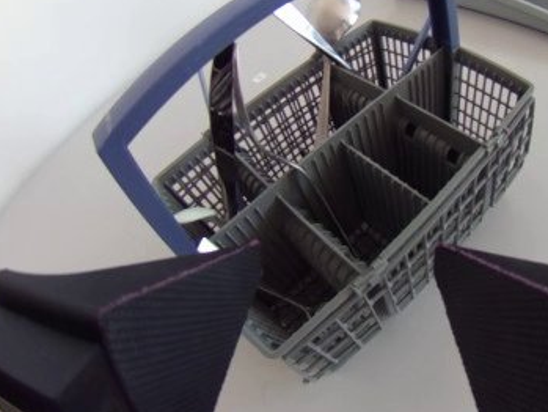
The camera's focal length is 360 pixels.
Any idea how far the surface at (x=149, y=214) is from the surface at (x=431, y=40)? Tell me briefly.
About 21.7 centimetres apart.

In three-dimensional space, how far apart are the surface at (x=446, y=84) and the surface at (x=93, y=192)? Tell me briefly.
Best guess: 45.3 centimetres.

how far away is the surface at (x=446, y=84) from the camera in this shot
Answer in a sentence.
I'd say 23.4 centimetres.

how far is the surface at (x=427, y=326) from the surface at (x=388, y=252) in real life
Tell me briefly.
Looks like 11.9 centimetres.

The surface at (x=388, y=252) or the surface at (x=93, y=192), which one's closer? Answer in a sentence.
The nearer one is the surface at (x=388, y=252).

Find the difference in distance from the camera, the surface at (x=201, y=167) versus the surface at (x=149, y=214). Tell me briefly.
10.7 centimetres more distance.

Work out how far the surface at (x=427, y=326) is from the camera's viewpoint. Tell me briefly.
Depth: 23.3 centimetres.

